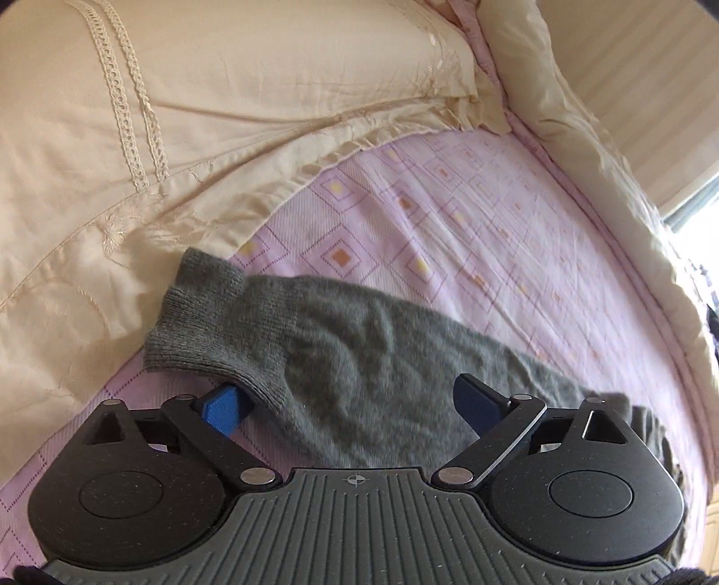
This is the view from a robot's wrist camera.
Q1. Find the sleeve. Give the pixel, then the depth in centimetres.
A1. (359,351), 16.4 cm

Q2. How far is the cream pillow at pixel (179,134) from where the picture was taken in centimetres?
A2. 14.2 cm

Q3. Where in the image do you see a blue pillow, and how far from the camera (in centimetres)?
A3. not found

